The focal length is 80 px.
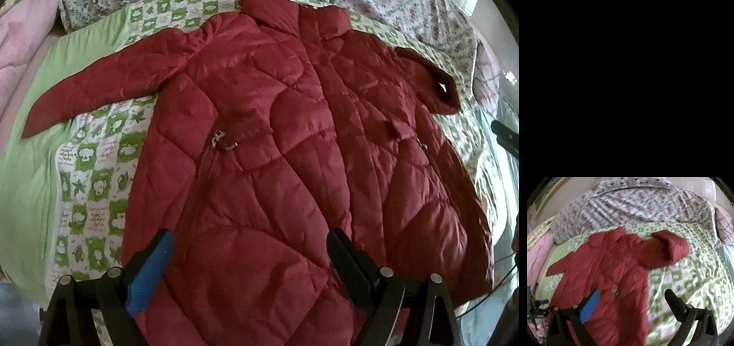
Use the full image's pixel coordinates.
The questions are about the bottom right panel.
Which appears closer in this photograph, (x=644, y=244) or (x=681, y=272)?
(x=681, y=272)

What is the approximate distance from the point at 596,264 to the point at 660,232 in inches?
13.76

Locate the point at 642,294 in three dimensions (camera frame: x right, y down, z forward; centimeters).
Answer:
(2.9, 7.6, 20.4)

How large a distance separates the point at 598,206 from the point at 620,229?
25.7 cm

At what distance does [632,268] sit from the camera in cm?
27.7

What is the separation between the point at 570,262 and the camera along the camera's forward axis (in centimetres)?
37.0

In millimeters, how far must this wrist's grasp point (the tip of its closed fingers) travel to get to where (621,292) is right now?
117

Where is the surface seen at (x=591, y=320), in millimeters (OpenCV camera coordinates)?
(-130, 174, 184)

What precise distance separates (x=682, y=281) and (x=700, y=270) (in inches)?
4.51

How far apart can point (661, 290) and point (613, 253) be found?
0.26m

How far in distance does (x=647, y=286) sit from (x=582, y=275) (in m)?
0.28

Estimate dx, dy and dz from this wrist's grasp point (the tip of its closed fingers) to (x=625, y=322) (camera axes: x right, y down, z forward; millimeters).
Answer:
(-16, 104, 33)

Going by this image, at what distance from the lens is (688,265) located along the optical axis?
0.863 ft

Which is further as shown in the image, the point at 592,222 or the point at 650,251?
the point at 592,222

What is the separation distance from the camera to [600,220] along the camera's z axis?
0.47 metres

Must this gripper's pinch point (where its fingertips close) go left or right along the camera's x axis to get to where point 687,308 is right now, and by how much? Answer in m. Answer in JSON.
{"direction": "right", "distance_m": 0.056}

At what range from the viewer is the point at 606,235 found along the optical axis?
0.45 metres

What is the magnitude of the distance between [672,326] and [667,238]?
0.29 m

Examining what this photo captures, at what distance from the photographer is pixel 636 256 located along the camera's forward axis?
0.31m

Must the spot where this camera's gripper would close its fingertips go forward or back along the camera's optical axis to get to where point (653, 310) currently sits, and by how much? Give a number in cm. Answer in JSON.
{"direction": "forward", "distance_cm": 6.8}

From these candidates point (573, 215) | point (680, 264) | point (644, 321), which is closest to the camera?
point (644, 321)

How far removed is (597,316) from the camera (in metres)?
0.19

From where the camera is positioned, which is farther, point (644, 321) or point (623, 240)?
point (623, 240)

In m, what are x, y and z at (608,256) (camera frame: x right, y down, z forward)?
(-0.107, -0.044, 0.353)

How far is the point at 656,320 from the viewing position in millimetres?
174

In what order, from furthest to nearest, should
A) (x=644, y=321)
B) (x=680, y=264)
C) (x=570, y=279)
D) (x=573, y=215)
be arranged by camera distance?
(x=573, y=215) > (x=570, y=279) > (x=680, y=264) > (x=644, y=321)

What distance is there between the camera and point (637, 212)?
445 mm
